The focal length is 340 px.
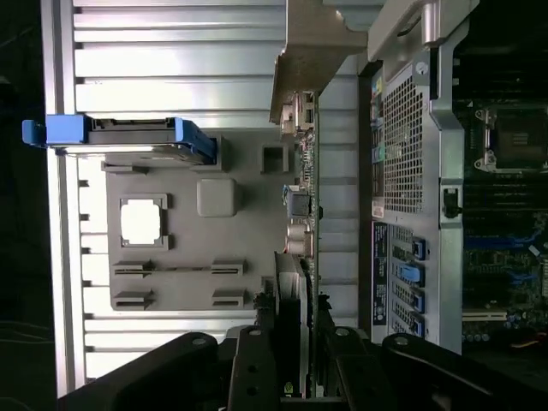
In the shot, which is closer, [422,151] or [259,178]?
[422,151]

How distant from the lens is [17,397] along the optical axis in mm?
1363

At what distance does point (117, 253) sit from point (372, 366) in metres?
0.365

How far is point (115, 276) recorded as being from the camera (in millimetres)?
371

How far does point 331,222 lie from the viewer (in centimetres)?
39.6

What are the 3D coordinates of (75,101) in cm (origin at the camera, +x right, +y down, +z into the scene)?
(-23.2, -12.7, 39.2)

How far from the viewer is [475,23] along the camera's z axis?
0.304 metres

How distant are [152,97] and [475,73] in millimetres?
364

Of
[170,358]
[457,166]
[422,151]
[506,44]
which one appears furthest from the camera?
[506,44]

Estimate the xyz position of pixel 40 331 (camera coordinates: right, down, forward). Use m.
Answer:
(-0.942, 0.495, 1.350)

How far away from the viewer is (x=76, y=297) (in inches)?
15.78

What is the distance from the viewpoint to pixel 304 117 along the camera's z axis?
0.134 m

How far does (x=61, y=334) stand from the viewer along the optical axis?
0.403 meters

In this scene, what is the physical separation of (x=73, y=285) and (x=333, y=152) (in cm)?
34.7

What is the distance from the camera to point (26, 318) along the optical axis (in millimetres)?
1346

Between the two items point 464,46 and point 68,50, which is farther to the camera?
point 68,50

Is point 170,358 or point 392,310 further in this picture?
point 392,310

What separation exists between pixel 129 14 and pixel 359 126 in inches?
11.60

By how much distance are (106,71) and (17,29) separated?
1306 millimetres

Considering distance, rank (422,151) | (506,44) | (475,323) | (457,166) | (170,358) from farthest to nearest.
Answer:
(475,323)
(506,44)
(422,151)
(457,166)
(170,358)

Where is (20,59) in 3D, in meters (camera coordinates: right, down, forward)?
(-0.979, -0.584, 1.295)

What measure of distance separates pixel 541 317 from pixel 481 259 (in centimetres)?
9.9

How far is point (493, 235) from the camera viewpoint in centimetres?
37.6
